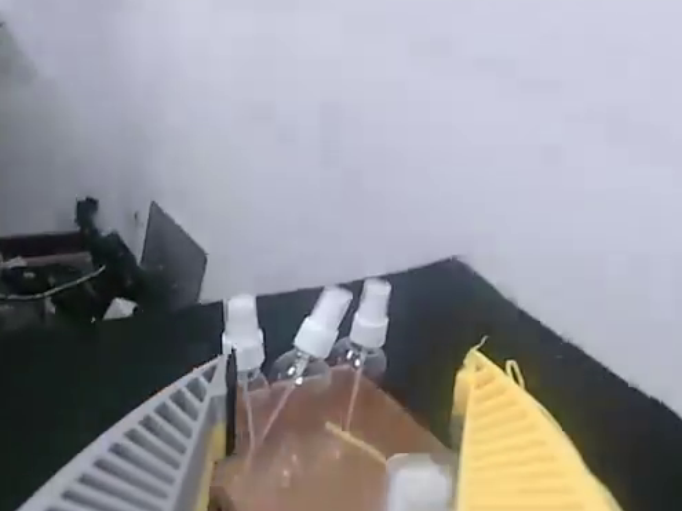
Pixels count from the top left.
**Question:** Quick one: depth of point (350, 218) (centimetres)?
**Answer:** about 101.8 cm

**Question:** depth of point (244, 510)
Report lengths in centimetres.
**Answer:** about 33.8 cm

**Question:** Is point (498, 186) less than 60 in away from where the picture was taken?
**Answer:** yep

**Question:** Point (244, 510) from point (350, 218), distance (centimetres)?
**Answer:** about 71.2 cm

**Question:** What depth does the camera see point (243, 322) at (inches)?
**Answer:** about 12.9 in

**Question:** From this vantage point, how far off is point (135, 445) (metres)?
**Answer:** about 0.096 m

